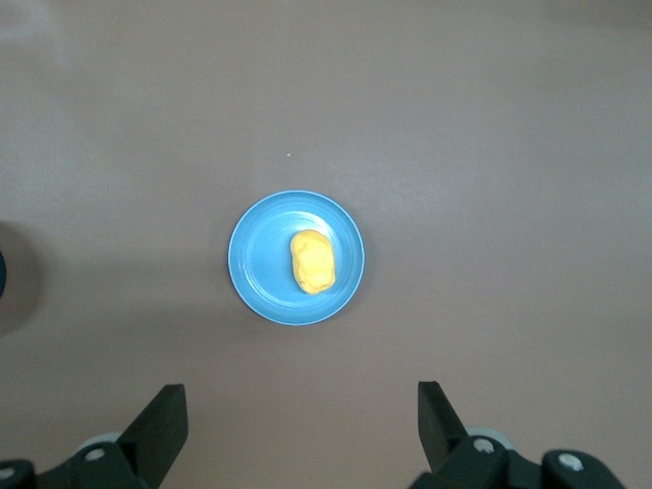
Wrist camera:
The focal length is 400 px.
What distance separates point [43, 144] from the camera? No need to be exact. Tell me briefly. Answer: Measured from the camera, point [43, 144] is 57 cm away.
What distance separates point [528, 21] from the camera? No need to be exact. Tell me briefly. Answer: The distance between the lens and point [528, 21] is 59 cm.
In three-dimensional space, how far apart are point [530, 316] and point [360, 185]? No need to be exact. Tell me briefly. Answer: The distance of point [530, 316] from point [360, 185] is about 34 cm.
